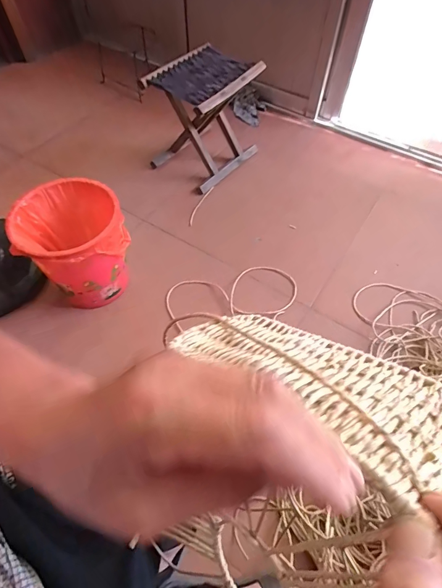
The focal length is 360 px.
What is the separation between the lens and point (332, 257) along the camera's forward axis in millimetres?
1114

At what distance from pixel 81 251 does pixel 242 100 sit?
111.6 cm

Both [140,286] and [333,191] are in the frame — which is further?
[333,191]

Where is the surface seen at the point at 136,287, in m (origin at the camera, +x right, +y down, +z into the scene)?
(-0.249, -0.019, 1.060)

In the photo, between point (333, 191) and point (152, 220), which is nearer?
point (152, 220)

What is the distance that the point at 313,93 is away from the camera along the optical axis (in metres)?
1.420

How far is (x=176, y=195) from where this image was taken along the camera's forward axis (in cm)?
124.1

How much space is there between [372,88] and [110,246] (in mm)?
1263

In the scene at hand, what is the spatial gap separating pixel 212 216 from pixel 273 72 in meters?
0.719

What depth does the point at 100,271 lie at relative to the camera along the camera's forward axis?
0.846 meters

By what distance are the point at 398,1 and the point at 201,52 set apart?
668 mm

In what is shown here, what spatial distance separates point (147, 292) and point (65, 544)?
2.459 ft

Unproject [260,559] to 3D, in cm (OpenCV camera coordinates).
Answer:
(7.3, 49.2, 66.9)

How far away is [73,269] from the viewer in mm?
810

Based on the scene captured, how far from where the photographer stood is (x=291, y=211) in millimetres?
1205

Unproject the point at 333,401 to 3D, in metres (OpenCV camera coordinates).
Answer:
(0.072, 0.068, 0.229)

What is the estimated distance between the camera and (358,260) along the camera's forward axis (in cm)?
109.4

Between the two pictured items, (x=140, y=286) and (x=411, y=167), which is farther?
(x=411, y=167)

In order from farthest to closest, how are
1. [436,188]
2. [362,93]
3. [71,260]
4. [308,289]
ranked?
[362,93], [436,188], [308,289], [71,260]

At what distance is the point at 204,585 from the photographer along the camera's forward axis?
61.9cm

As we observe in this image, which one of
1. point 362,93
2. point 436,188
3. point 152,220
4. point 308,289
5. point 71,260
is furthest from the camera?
point 362,93

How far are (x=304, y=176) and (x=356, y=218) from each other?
0.815 ft

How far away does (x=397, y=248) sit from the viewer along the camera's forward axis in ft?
3.651
